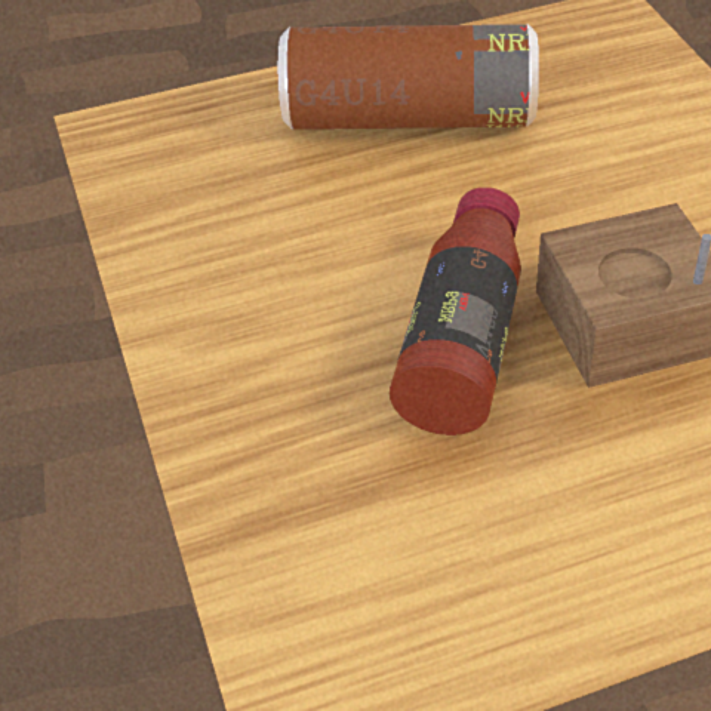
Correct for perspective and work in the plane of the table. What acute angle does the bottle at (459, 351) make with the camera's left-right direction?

About 76°.

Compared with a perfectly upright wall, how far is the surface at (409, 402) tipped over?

About 0°.

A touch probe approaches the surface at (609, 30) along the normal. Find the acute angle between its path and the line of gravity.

About 0°.

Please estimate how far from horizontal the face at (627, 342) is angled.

About 90°.

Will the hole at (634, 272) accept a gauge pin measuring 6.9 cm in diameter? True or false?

False.

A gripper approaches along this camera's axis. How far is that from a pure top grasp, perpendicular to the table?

About 43°.

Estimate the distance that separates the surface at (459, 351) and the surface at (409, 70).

About 19.5 cm.

